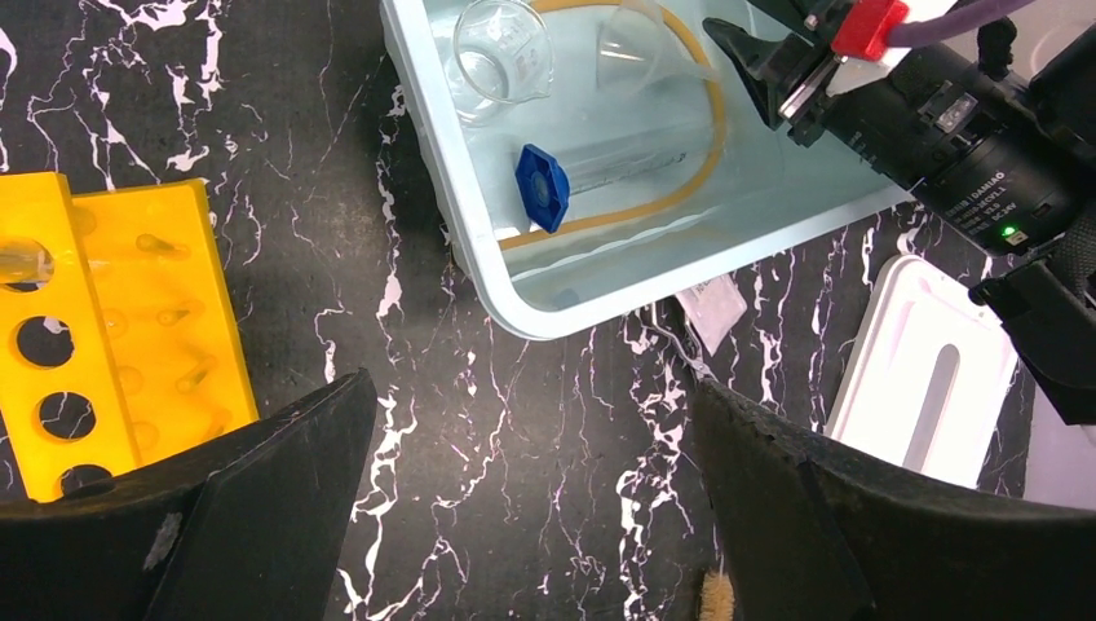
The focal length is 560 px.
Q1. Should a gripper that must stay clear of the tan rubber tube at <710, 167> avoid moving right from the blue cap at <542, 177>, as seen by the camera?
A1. Yes

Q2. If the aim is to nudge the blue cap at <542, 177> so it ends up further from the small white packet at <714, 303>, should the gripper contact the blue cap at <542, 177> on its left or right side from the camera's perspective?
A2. Right

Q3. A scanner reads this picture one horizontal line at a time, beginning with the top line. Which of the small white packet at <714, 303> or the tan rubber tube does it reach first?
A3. The tan rubber tube

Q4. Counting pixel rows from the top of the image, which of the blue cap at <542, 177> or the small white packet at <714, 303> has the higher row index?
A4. The small white packet

